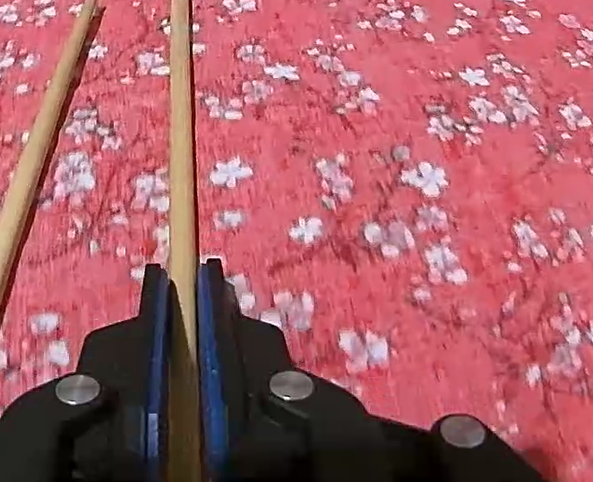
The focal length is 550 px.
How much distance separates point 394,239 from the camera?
14.1 centimetres

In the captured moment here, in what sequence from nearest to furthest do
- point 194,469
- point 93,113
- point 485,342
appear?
point 194,469 < point 485,342 < point 93,113

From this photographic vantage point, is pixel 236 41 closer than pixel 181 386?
No

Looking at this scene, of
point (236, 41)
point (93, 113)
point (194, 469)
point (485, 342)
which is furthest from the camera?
point (236, 41)

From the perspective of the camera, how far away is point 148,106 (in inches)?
6.14

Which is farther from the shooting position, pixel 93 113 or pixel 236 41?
pixel 236 41

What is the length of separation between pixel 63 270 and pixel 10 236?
0.017m

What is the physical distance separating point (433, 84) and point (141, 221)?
102 mm

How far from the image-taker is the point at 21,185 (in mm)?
134

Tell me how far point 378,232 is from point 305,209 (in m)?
0.020

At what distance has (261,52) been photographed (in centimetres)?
17.2

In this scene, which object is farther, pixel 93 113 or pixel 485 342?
pixel 93 113

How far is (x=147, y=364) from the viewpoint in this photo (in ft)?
0.271

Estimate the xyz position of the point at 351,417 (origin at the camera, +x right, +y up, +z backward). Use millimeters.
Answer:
(8, -25, -74)

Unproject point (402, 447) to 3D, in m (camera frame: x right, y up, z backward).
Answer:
(0.016, -0.030, -0.075)

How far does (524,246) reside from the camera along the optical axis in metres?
0.143

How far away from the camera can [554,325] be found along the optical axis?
13.3cm

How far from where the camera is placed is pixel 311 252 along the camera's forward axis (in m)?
0.137

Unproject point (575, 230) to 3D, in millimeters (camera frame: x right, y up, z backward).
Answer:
(82, 0, -147)

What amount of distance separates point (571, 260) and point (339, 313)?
0.226ft

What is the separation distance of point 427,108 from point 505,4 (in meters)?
0.082

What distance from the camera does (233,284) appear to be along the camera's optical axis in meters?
0.130

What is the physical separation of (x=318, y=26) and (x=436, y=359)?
0.119 meters
